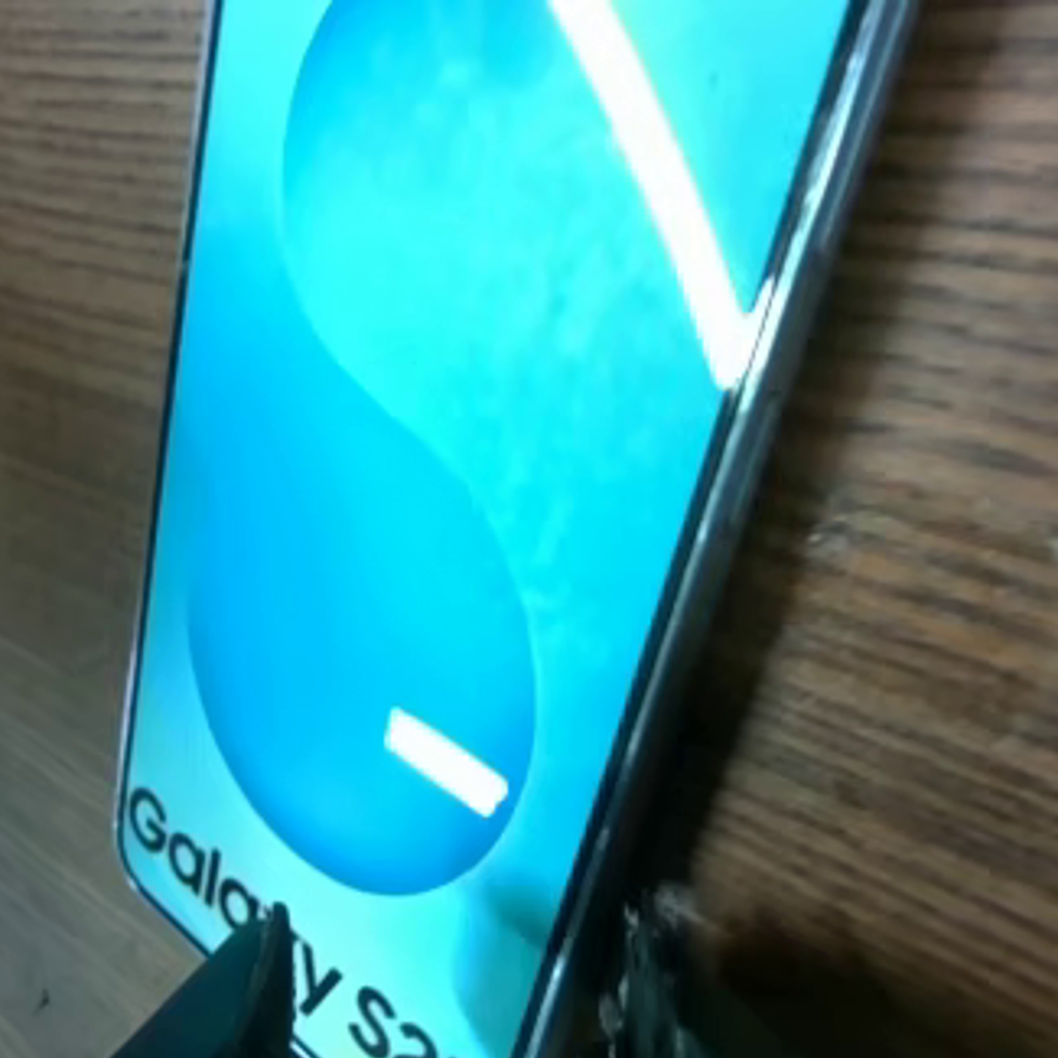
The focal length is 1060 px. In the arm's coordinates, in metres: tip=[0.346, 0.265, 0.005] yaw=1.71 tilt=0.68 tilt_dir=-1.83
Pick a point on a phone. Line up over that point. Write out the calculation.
Phone: at (522, 183)
Going straight down, the gripper lands at: (507, 933)
Offset right in the picture ≈ 0.002 m
Offset up in the picture ≈ 0.067 m
Picture right, in the arm's axes = (cos(yaw), sin(yaw)) = (cos(1.71), sin(1.71)) = (-0.139, 0.990)
Picture up, in the arm's axes = (-sin(yaw), cos(yaw)) = (-0.990, -0.139)
Move = offset right * picture right + offset up * picture up = 0.002 * (-0.139, 0.990) + 0.067 * (-0.990, -0.139) = (-0.067, -0.007) m
New position = tip + move = (0.346, 0.265) + (-0.067, -0.007) = (0.279, 0.258) m
Length of the move = sqrt((-0.067)^2 + (-0.007)^2) = 0.067 m
Lined up already (within 0.02 m)? 0.067 >= 0.02, so no
